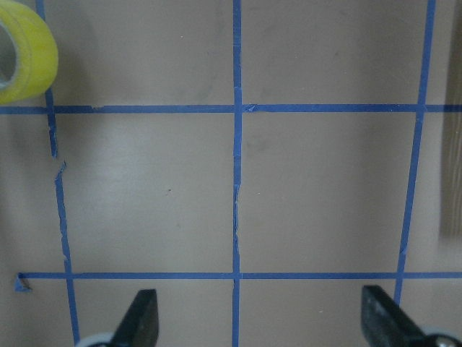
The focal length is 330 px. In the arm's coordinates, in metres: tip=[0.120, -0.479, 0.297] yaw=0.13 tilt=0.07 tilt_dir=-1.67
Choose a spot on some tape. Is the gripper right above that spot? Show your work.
Tape: at (34, 54)
Going straight down, the gripper lands at: (245, 181)
Offset right in the picture ≈ -0.224 m
Offset up in the picture ≈ 0.155 m
Picture right, in the arm's axes = (cos(yaw), sin(yaw)) = (cos(0.13), sin(0.13)) = (0.992, 0.130)
Picture up, in the arm's axes = (-sin(yaw), cos(yaw)) = (-0.130, 0.992)
Move = offset right × picture right + offset up × picture up = -0.224 × (0.992, 0.130) + 0.155 × (-0.130, 0.992) = (-0.242, 0.125) m
New position = tip + move = (0.120, -0.479) + (-0.242, 0.125) = (-0.122, -0.354) m
Length of the move = √((-0.242)² + 0.125²) = 0.272 m
Lined up (within 0.02 m)? 0.272 ≥ 0.02, so no
